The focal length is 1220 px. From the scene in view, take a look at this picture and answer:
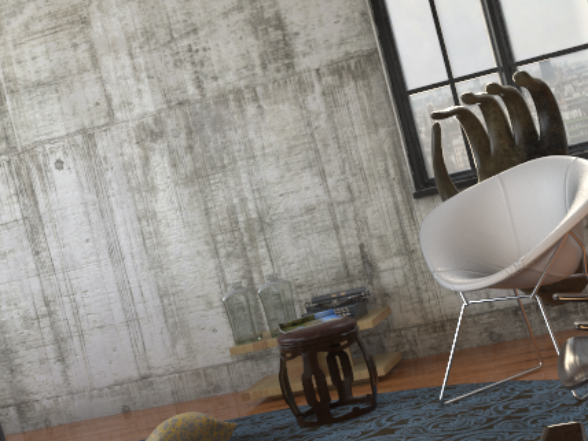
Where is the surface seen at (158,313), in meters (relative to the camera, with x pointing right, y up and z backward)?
(-0.88, -0.61, -7.92)

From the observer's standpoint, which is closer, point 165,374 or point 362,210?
point 362,210

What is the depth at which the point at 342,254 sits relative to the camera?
7522mm

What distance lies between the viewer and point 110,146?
25.9 feet

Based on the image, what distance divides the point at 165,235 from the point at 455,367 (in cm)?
212

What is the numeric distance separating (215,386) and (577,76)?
9.73 ft

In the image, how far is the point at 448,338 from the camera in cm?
739

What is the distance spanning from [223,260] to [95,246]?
2.94 feet

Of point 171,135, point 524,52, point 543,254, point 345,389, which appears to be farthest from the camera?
point 171,135

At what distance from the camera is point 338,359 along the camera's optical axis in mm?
7192

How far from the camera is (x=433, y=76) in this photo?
736 cm

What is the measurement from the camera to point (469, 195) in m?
6.14

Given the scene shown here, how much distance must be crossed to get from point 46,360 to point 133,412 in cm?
74

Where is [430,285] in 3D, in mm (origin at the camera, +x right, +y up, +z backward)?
(818, -385, -7386)

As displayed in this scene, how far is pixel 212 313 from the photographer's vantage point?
7.81m

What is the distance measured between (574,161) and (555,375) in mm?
1042

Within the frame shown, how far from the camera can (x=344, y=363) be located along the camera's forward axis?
648 centimetres

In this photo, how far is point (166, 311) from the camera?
7901 millimetres

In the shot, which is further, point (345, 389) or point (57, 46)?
point (57, 46)

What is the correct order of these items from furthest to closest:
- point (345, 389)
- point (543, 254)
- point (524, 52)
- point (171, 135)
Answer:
point (171, 135), point (524, 52), point (345, 389), point (543, 254)

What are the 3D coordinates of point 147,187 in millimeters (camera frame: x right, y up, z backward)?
(-949, 214, -7858)

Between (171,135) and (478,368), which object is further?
(171,135)

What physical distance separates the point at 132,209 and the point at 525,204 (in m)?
2.88
